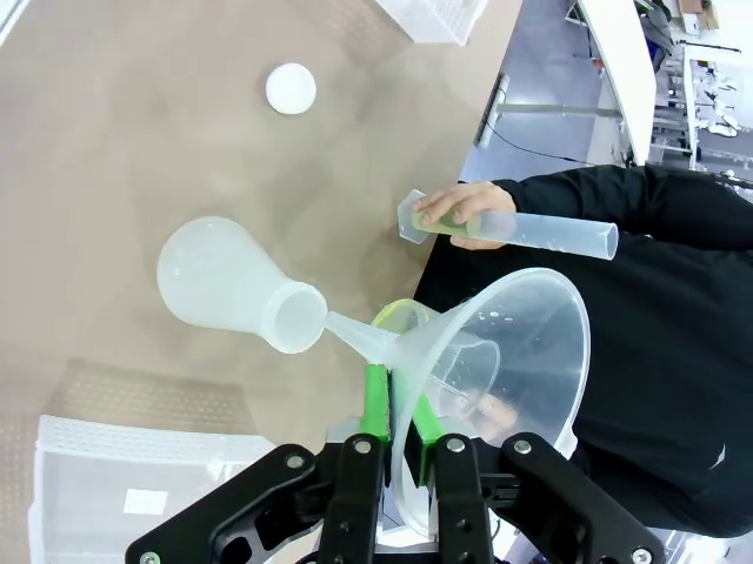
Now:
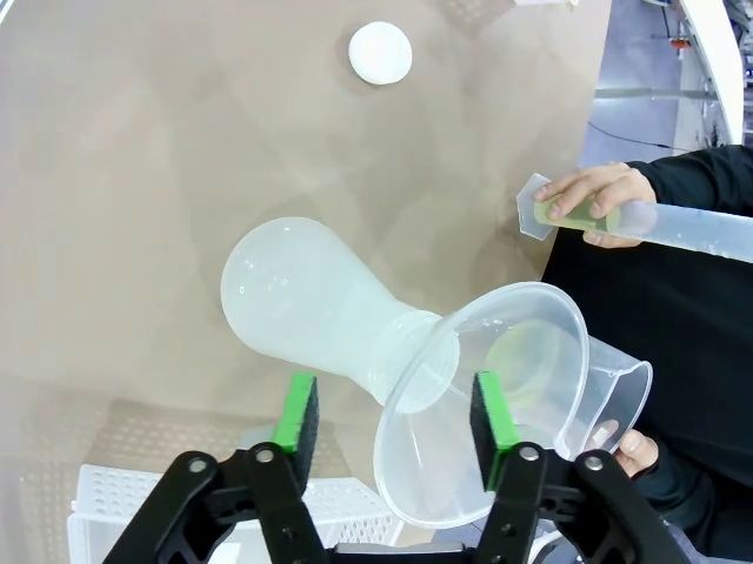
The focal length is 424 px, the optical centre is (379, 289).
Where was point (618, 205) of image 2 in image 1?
[476, 213]
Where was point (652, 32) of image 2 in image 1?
[574, 51]
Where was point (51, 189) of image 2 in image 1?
[33, 187]
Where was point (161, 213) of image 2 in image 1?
[116, 210]
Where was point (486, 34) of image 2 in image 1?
[383, 70]
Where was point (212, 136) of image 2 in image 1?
[157, 152]
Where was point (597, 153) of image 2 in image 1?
[506, 165]
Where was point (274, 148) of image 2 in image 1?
[203, 163]
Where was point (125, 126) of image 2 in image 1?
[92, 141]
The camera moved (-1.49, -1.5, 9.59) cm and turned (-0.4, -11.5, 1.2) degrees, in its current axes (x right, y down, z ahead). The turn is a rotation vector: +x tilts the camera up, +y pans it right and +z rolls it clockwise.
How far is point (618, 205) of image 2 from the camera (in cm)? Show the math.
In image 1: (476, 213)
Lens distortion: too large to triangulate
Depth by eye ≈ 32.8 cm
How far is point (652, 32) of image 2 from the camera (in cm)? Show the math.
In image 1: (574, 51)
Lens distortion: too large to triangulate
Depth by eye ≈ 210.4 cm
